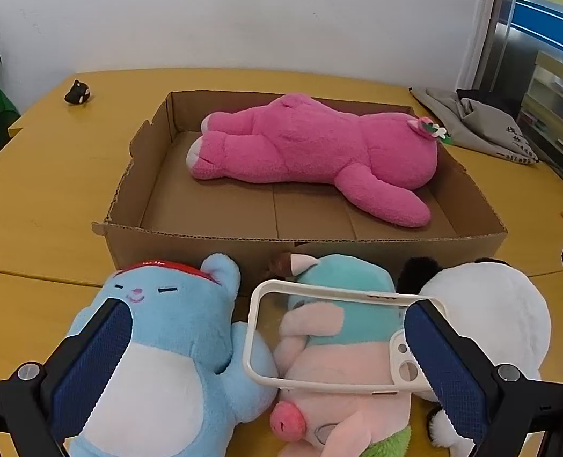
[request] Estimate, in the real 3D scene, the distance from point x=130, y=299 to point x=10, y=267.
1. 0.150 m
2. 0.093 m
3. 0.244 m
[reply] 3.
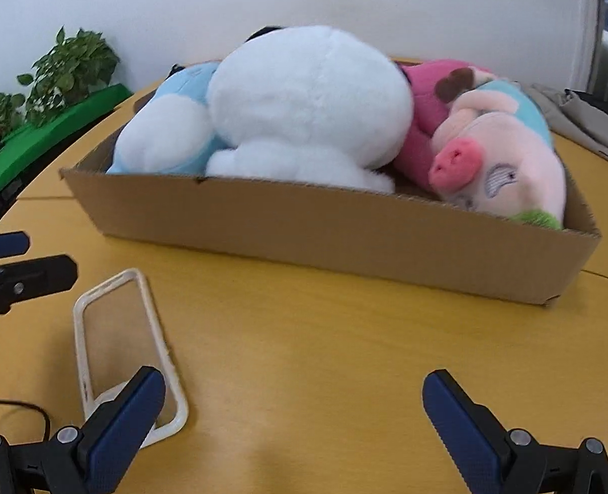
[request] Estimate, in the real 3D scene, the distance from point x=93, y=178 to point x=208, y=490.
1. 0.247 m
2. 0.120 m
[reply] 1.
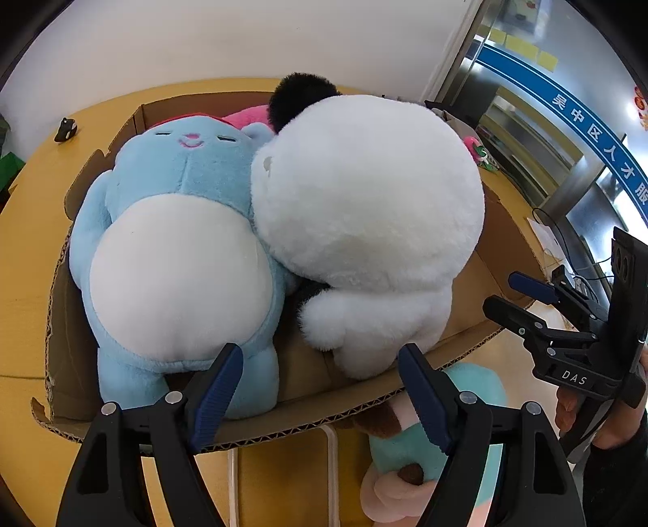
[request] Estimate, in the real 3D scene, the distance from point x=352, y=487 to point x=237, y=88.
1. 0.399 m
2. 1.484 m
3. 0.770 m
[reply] 3.
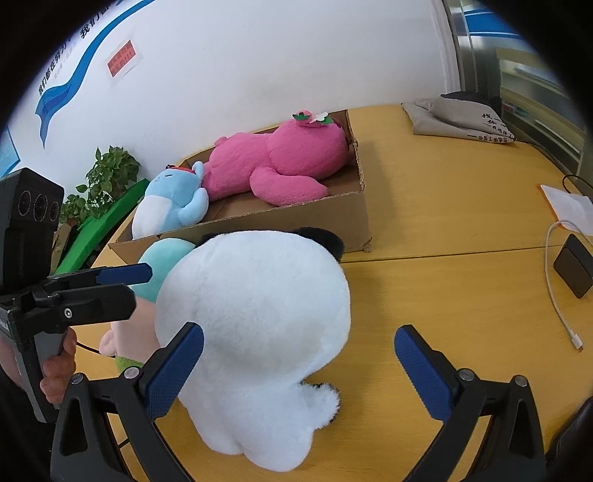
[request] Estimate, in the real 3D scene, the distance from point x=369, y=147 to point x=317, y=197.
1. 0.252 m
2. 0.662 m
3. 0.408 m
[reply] 1.
